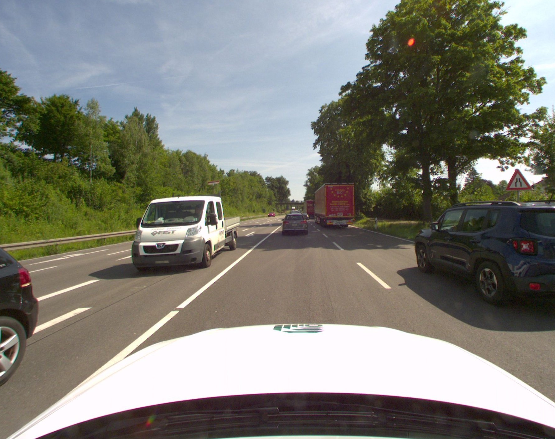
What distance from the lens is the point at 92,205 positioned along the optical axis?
106ft

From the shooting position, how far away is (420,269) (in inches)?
300

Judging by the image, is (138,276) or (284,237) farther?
(284,237)

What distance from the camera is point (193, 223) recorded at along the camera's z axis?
28.4 ft

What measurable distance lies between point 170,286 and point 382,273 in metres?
4.85

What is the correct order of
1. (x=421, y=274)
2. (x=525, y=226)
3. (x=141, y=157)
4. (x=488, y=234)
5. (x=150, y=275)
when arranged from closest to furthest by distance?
(x=525, y=226) < (x=488, y=234) < (x=421, y=274) < (x=150, y=275) < (x=141, y=157)

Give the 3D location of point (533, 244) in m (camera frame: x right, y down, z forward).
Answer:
(3.39, 0.33, 3.80)

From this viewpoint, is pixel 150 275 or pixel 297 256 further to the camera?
pixel 297 256

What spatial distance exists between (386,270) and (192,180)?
58.2 m

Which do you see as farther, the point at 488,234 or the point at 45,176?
the point at 45,176

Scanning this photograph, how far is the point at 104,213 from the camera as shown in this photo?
33680mm

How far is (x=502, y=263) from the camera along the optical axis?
174 inches

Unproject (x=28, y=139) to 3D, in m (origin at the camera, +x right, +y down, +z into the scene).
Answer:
(-32.62, -10.33, 40.99)

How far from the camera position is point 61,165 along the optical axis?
30.2 m

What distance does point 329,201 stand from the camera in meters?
25.5

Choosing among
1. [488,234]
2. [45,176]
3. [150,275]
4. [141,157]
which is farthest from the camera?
[141,157]

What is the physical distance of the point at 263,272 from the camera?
7.84 meters

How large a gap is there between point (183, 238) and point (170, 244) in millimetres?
380

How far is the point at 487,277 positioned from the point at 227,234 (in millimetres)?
9240

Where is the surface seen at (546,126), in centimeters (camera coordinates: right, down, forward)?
(1295, -441, 1361)

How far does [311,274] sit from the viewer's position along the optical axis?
24.0ft

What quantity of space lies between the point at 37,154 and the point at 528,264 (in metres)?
46.5

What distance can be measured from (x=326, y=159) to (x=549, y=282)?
41.3m
